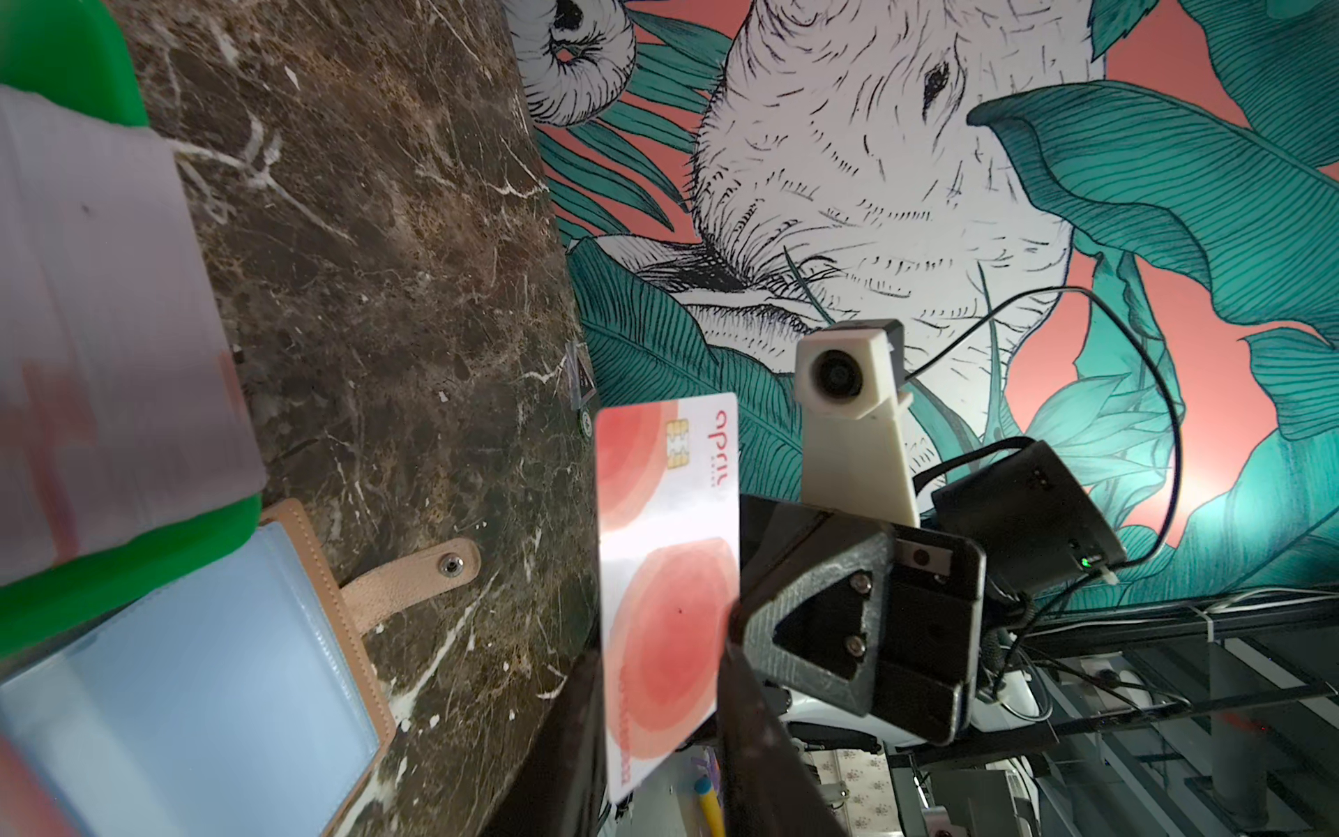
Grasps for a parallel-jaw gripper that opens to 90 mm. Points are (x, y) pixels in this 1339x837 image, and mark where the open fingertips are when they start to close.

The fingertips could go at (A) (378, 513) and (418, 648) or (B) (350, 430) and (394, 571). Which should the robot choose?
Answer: A

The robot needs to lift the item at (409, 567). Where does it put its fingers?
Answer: [[381, 536], [417, 625]]

